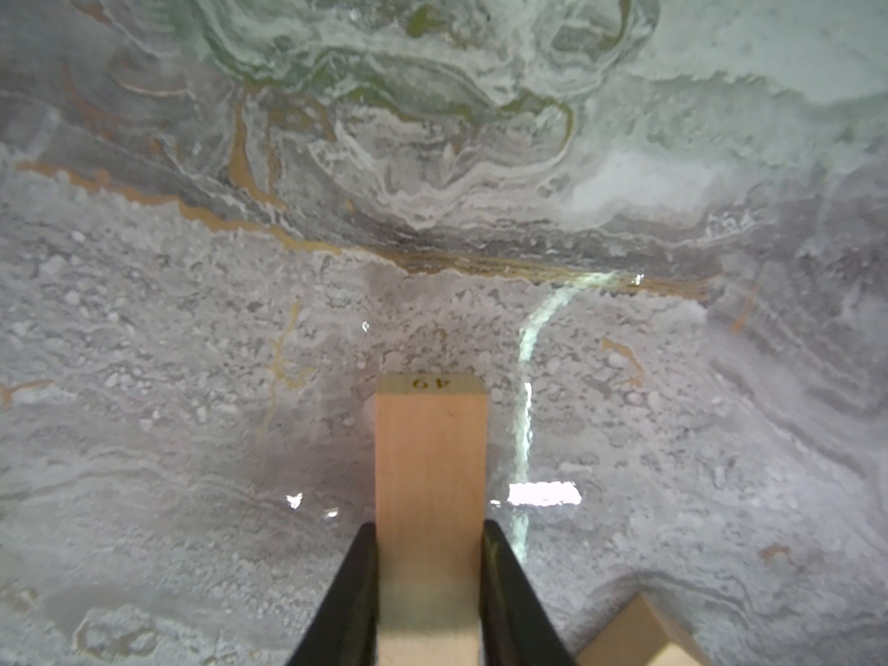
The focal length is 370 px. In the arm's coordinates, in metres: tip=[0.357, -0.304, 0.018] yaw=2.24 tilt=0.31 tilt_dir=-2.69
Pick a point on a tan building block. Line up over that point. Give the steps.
Tan building block: at (428, 455)
Going straight down, the gripper lands at: (430, 538)
Error right in the picture ≈ -0.001 m
Error up in the picture ≈ 0.026 m
Picture right, in the arm's axes = (cos(yaw), sin(yaw)) = (cos(2.24), sin(2.24)) = (-0.620, 0.784)
Picture up, in the arm's axes = (-sin(yaw), cos(yaw)) = (-0.784, -0.620)
Move = error right × picture right + error up × picture up = -0.001 × (-0.620, 0.784) + 0.026 × (-0.784, -0.620) = (-0.020, -0.017) m
New position = tip + move = (0.357, -0.304) + (-0.020, -0.017) = (0.337, -0.321) m
Length of the move = √((-0.020)² + (-0.017)²) = 0.026 m
Lined up already (within 0.02 m)? 0.026 ≥ 0.02, so no
